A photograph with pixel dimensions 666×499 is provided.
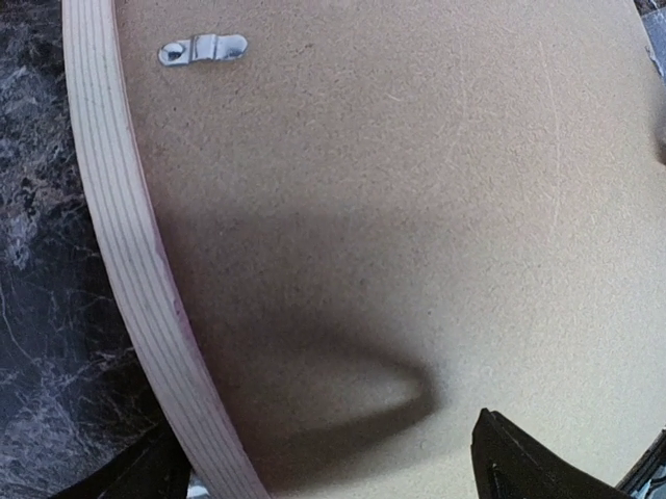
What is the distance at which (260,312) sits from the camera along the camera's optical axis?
94 mm

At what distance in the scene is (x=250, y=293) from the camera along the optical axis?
9.3cm

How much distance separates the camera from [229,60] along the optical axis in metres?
0.087

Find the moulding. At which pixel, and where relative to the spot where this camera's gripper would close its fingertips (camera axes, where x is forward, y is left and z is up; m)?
(125, 260), offset (-0.014, 0.051, 0.052)

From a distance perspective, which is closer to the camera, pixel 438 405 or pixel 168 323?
pixel 168 323

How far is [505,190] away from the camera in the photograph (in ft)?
0.358

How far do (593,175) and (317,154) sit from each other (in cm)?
12.2

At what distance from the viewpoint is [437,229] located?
0.339 feet

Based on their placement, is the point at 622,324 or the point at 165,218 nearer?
the point at 165,218

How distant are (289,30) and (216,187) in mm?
51

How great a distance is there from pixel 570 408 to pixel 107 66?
0.714 feet

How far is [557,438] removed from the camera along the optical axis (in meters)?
0.126

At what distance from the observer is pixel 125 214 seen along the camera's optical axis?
0.078m

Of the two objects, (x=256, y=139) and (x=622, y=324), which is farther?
(x=622, y=324)

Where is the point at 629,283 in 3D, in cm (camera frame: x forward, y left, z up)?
(13.3, -15.3, -1.6)

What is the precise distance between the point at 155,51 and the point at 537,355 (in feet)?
0.545

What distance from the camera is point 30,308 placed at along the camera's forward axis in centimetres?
8.0

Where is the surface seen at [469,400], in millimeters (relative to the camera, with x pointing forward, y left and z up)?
(111, -51, -52)
